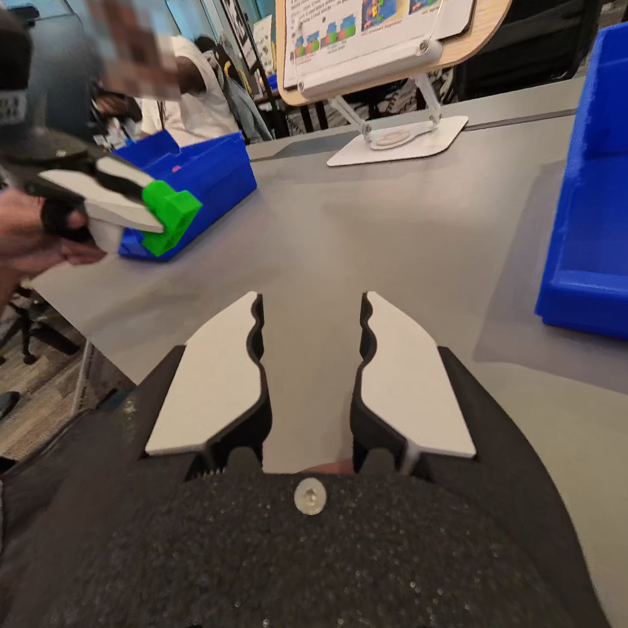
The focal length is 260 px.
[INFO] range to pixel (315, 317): 24 cm
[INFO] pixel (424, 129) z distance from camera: 48 cm
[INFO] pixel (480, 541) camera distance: 4 cm
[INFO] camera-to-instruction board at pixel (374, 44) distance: 35 cm
